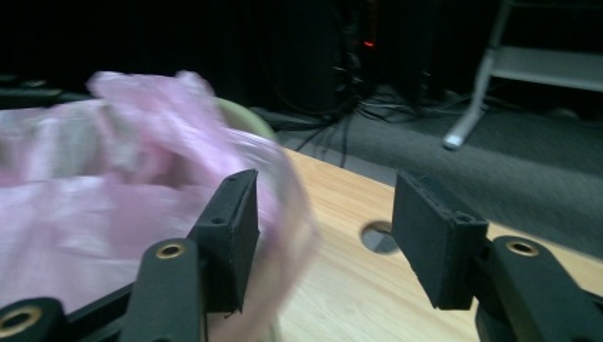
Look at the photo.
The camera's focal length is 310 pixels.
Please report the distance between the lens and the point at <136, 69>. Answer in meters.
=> 1.344 meters from the camera.
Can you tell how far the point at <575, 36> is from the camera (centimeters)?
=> I'd say 140.5 centimeters.
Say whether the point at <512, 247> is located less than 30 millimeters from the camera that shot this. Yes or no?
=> no
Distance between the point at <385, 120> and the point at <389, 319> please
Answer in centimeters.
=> Estimated: 161.9 centimeters.
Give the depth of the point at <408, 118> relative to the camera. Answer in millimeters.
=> I'd say 1776 millimeters.
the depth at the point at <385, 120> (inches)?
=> Somewhere near 70.4 inches.
